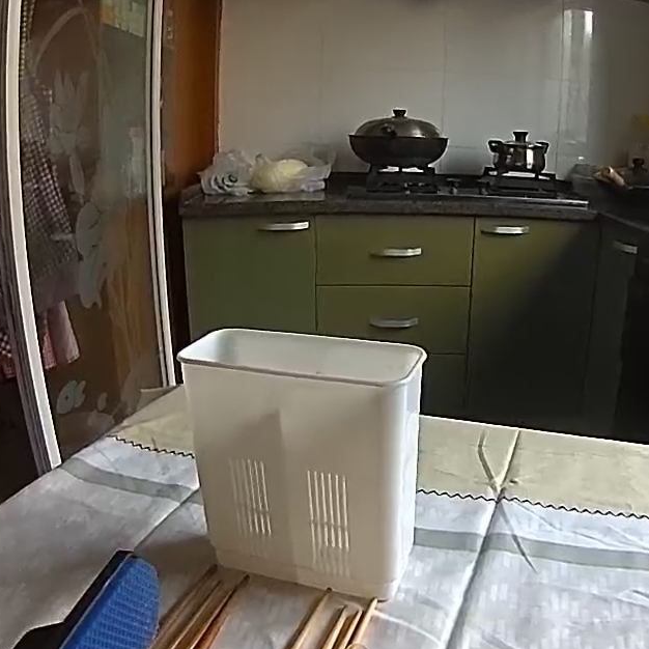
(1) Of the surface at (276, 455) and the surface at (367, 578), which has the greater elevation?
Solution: the surface at (276, 455)
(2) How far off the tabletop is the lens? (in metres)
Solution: 0.285 meters
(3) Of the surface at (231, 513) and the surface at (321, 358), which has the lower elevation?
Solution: the surface at (231, 513)
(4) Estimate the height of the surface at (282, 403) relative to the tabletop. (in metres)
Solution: 0.138 meters
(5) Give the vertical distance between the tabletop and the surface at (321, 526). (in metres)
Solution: 0.056 meters
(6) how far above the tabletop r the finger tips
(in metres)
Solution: 0.202 meters
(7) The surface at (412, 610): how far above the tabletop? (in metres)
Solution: 0.000 meters
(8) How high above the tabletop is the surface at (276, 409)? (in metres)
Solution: 0.133 meters
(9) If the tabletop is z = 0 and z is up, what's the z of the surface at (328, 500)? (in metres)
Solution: 0.076 meters
